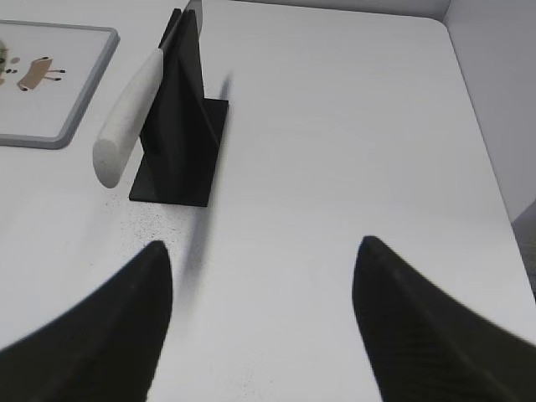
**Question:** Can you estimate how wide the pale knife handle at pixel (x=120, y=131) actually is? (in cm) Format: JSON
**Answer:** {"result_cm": 2.2}

